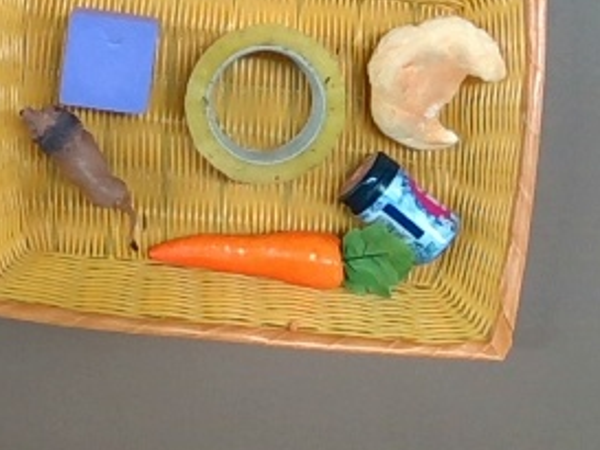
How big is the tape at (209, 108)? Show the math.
True size ≈ 11.2 cm
Opposite edges: (264, 25), (264, 183)
Apparent size = 183 - 25 = 158 px
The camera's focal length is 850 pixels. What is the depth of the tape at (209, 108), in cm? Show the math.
Distance from the camera = focal length · true size / apparent size = 850 · 11.2 / 158 = 60.3 cm
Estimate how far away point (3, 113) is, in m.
0.602
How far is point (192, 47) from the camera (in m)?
0.626
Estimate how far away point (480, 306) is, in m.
0.613
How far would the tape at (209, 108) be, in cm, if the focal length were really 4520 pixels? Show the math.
Distance from the camera = focal length · true size / apparent size = 4520 · 11.2 / 158 = 320.4 cm
